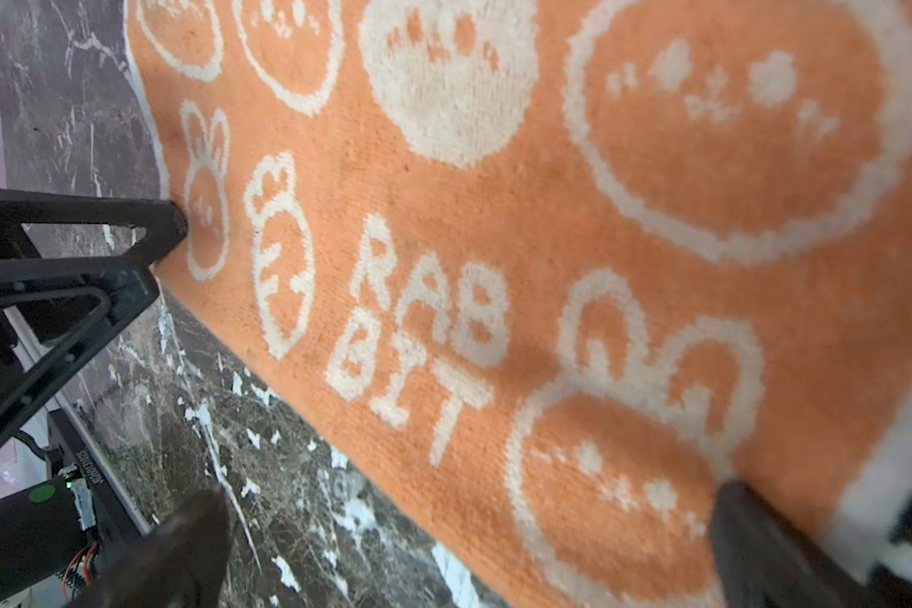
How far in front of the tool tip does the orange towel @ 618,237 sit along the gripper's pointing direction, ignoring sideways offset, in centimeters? about 2.2 centimeters
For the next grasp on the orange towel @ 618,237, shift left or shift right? right
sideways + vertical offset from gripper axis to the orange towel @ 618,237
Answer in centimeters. right by 3.0 centimeters / up by 4.4 centimeters
